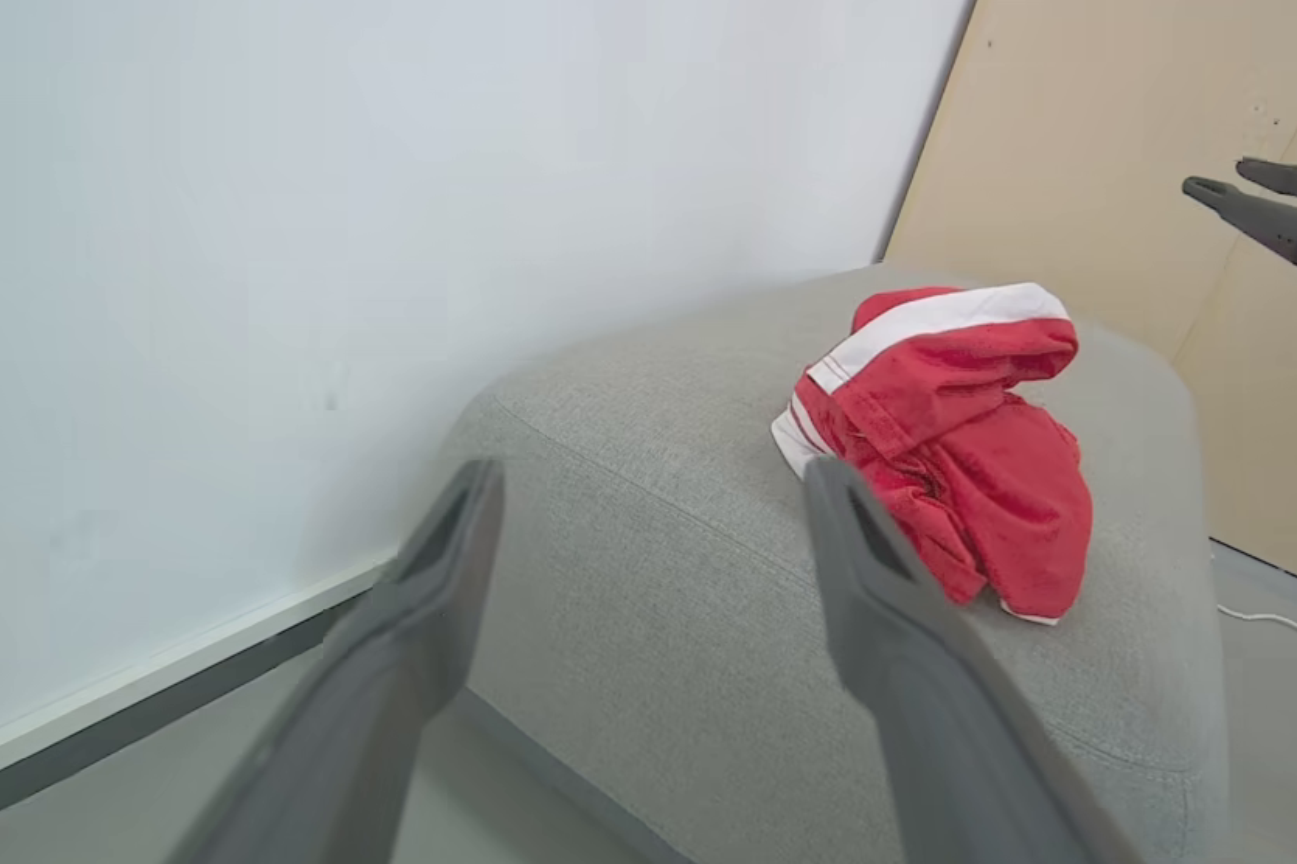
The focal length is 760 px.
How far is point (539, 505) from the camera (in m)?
0.500
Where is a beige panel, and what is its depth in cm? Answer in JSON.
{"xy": [1207, 50], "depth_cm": 115.7}
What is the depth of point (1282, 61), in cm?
112.4
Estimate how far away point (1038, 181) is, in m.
1.310
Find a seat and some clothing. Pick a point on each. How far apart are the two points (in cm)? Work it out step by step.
Seat: pixel (660, 549), depth ≈ 46.7 cm
Clothing: pixel (957, 437), depth ≈ 43.1 cm
Difference in the image plane ≈ 18.2 cm
Depth difference = 46.7 - 43.1 = 3.6 cm
Total distance = √(difference in the image plane² + depth difference²) = √(18.2² + 3.6²) = 18.6 cm
